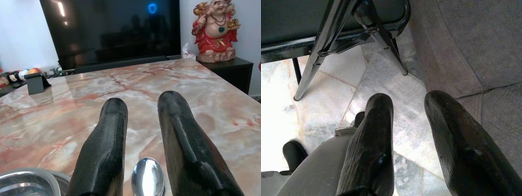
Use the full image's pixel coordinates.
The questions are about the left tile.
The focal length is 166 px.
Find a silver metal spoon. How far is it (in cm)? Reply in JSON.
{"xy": [147, 177], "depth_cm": 19.3}
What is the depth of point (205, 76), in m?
0.52
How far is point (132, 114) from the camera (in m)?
0.37
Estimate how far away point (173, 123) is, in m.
0.08
